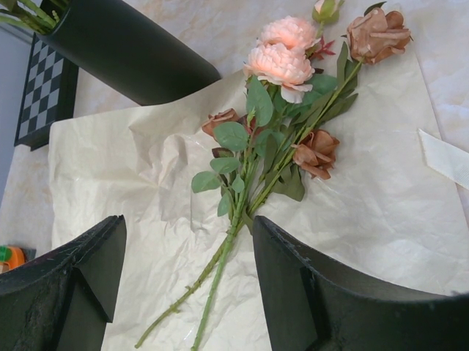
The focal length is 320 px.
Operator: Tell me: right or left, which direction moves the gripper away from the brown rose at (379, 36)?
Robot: left
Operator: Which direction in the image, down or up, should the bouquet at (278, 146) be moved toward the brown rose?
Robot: up
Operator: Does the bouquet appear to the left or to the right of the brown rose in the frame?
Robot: left
